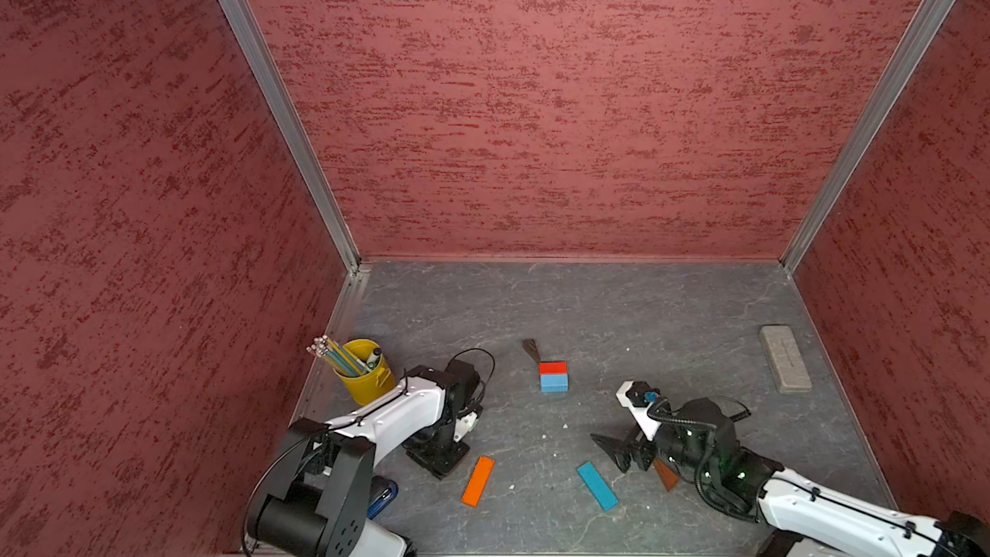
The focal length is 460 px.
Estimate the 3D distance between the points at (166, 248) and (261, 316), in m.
0.242
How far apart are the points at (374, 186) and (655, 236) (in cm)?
70.9
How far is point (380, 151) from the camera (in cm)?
101.4
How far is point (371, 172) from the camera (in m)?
1.059
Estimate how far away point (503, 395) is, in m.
0.986
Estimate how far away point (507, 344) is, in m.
1.064
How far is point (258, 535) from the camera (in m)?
0.449
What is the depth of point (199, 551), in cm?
73.6
